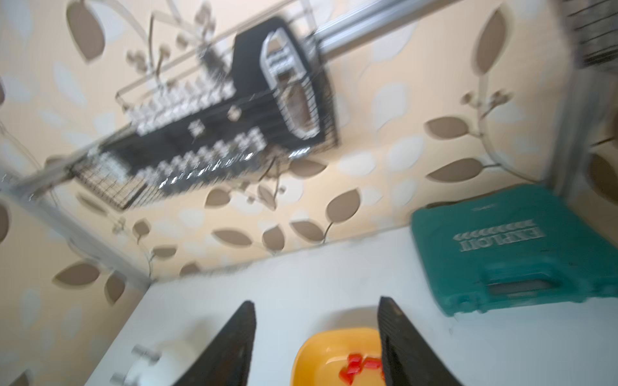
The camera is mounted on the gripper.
Tell me if the sleeves located at (359,365) is farther away than the point at (326,234). (yes/no)
No.
Compare the depth of the point at (289,51) and the point at (333,203). Which is farther?
Probably the point at (333,203).
The point at (110,119) or the point at (210,252), which one's closer?
The point at (110,119) is closest.
closest to cam between the point at (513,127) and the point at (278,122)?
the point at (278,122)
